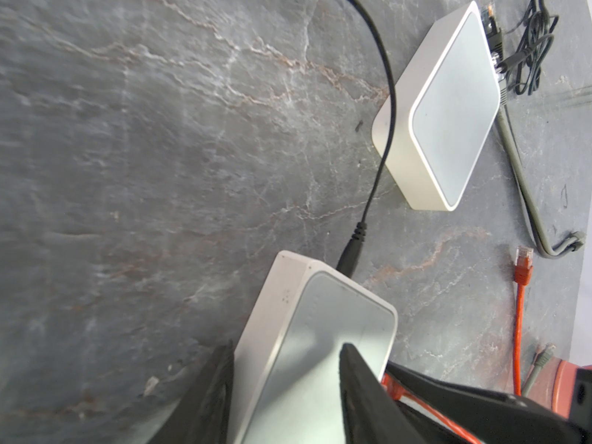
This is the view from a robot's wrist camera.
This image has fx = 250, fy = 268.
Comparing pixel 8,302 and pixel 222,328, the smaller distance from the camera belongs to pixel 8,302.
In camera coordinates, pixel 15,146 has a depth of 62 mm.
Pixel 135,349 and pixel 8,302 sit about 36 mm from each other.
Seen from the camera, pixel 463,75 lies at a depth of 152 mm.
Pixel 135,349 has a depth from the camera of 82 mm.
